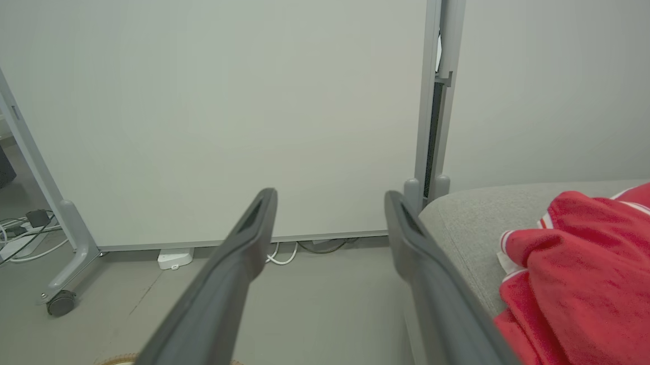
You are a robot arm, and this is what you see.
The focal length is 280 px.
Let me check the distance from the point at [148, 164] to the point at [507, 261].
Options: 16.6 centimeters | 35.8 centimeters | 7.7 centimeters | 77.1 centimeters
77.1 centimeters
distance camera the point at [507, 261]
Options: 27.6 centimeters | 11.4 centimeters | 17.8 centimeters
27.6 centimeters
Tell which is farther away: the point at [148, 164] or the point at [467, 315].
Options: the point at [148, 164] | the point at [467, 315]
the point at [148, 164]
